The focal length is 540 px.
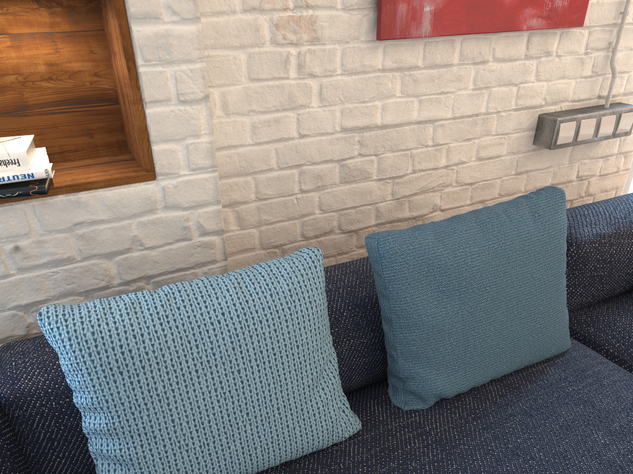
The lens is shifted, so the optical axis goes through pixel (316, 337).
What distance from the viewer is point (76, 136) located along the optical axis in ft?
3.93

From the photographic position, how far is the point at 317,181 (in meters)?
1.54

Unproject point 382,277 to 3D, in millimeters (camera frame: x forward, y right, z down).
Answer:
(1131, 139, -126)

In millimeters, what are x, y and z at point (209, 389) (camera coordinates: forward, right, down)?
(951, -188, 93)

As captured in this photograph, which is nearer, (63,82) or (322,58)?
(63,82)

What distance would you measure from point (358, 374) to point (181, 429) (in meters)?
0.50

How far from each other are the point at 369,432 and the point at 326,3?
1.03m

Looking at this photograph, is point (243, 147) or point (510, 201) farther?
point (243, 147)

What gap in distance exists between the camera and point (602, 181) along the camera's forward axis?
83.6 inches

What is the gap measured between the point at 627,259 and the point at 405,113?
80 cm

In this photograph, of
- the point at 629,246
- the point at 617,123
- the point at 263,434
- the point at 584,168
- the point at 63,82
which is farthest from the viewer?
the point at 584,168

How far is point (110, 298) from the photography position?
955 mm

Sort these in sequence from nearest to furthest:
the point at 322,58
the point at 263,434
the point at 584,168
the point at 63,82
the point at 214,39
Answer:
1. the point at 263,434
2. the point at 63,82
3. the point at 214,39
4. the point at 322,58
5. the point at 584,168

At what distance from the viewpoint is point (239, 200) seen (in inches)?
57.3

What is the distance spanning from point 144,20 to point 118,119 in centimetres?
27

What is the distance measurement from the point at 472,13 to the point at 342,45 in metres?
0.39

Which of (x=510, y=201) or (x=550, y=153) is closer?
(x=510, y=201)

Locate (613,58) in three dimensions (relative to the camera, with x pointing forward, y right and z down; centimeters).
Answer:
(180, 99, -93)

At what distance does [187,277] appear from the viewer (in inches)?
51.3

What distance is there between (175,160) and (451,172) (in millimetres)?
962

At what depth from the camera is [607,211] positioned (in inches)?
65.1

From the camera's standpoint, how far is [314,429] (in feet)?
3.50

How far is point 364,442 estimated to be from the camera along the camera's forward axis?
1144 millimetres
